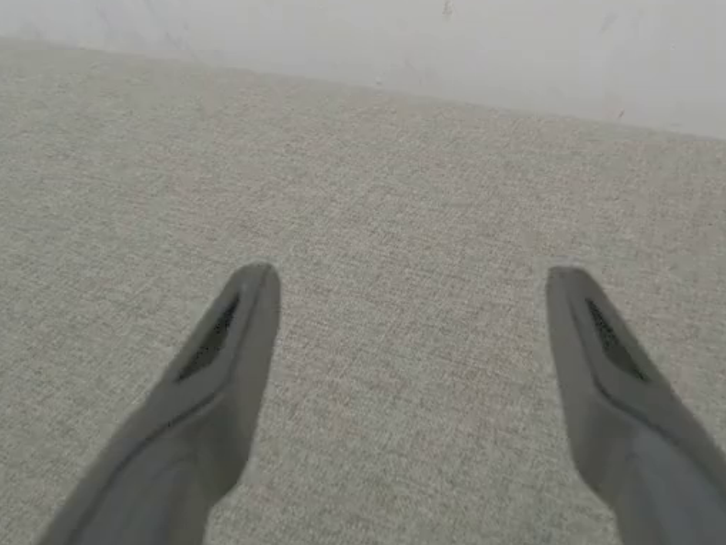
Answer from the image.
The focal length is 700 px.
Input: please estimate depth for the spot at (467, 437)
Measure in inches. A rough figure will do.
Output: Around 7 in.
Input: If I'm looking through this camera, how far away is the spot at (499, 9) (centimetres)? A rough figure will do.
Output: That's 43 cm.
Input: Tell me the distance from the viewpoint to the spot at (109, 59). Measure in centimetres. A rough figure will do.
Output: It's about 43 cm away.
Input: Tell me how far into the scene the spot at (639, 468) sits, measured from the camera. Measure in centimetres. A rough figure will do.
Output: About 7 cm from the camera.
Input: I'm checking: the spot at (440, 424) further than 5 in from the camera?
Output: yes
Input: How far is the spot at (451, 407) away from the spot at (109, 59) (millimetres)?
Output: roughly 345 mm
